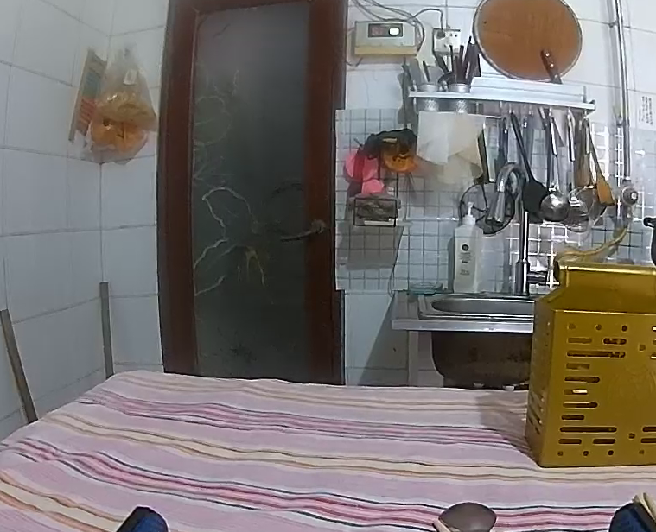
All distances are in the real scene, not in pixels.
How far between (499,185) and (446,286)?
37.1cm

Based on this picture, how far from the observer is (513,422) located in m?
0.48

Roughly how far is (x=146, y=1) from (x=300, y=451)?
1953mm

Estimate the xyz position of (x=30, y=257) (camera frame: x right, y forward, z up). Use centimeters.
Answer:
(-90.6, 145.3, 6.1)

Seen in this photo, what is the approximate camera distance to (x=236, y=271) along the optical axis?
1829 millimetres

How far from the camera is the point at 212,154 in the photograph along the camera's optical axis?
181.8 centimetres

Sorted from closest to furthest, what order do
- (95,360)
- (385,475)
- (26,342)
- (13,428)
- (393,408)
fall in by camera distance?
(385,475) → (393,408) → (13,428) → (26,342) → (95,360)

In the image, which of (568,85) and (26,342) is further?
(568,85)

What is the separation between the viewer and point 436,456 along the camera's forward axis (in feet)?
1.34

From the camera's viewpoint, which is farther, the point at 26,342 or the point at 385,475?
the point at 26,342

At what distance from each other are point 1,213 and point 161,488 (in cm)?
129.6

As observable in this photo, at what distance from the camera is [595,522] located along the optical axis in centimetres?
28.4

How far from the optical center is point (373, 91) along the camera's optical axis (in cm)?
170.5

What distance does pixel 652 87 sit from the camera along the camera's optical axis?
5.135ft

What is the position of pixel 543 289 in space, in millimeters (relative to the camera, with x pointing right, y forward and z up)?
(660, 1556, -59)

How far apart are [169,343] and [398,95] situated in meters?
1.16

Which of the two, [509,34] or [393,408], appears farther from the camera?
[509,34]

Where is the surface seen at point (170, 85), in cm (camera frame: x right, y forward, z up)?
(-57.4, 181.6, 66.8)

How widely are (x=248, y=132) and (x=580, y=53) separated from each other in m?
1.16

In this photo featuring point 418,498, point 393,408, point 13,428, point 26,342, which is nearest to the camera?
point 418,498

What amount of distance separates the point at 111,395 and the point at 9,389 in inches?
39.84

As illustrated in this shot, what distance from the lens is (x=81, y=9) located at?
1619 millimetres

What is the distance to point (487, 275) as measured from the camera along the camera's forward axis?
1.61 metres
